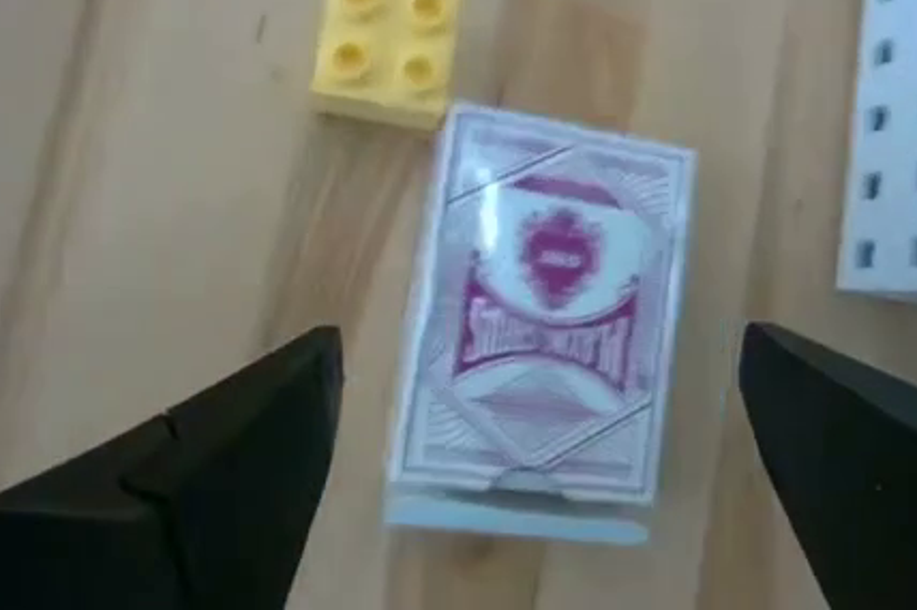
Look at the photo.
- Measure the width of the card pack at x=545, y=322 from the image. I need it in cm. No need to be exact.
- 7 cm
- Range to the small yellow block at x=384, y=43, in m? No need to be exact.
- 0.16 m
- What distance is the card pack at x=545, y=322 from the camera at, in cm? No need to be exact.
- 17 cm
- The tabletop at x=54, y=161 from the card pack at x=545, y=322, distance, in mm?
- 123 mm
